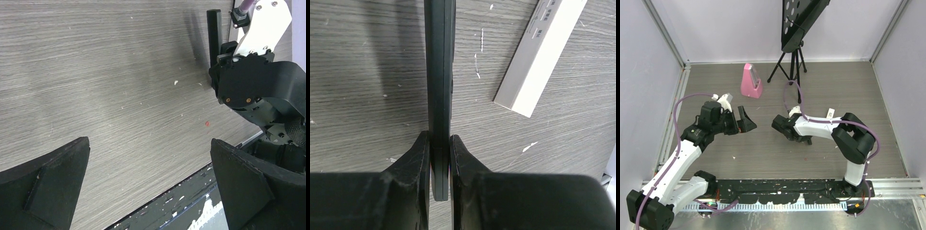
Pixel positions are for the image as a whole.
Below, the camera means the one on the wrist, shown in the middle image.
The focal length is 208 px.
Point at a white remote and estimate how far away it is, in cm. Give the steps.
Position in the image: (538, 53)
Edges: (520, 41), (557, 59)
Span in the image = sqrt((557 - 520)**2 + (59 - 41)**2) = 41 px
Actual span ~ 3.6 cm
Distance = focal length * actual span / span in the image = 208 * 3.6 / 41 = 18.3 cm
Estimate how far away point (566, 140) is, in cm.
29.3
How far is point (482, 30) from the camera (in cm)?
15.9
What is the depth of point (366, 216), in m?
0.031
